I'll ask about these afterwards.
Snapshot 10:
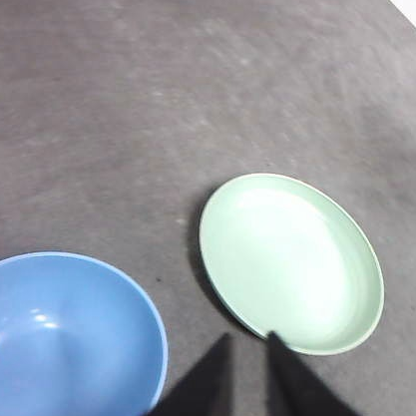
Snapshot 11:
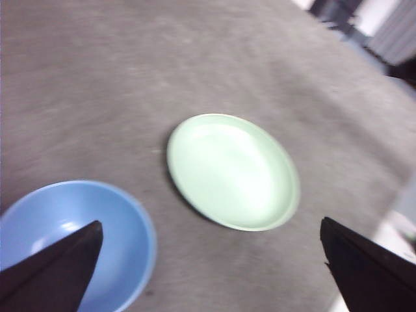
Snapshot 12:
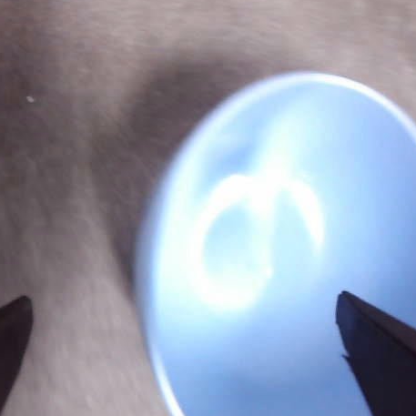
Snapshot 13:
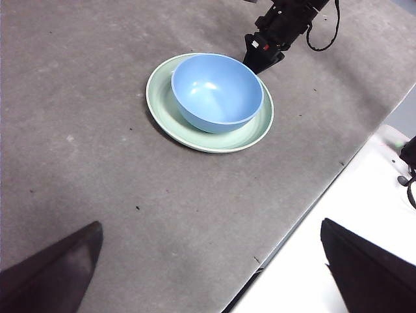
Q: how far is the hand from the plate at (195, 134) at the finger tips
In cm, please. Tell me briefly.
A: I estimate 32.6 centimeters.
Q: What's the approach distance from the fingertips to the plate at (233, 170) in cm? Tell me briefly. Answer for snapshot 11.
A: 31.7 centimeters or so.
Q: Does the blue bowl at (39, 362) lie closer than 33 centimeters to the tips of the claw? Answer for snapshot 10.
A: Yes.
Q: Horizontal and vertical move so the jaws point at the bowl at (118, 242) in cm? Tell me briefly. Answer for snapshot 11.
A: The offset is 10.3 centimeters to the left and 12.9 centimeters down.
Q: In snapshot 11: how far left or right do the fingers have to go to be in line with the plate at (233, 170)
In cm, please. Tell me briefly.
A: It comes to 3.1 centimeters to the right.
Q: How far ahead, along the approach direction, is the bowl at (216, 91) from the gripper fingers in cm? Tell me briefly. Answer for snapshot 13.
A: The bowl at (216, 91) is 40.0 centimeters ahead.
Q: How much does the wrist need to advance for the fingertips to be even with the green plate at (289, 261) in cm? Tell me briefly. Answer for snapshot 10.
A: About 32.0 centimeters, forward only.
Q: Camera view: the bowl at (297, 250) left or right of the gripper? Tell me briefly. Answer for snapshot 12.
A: Right!
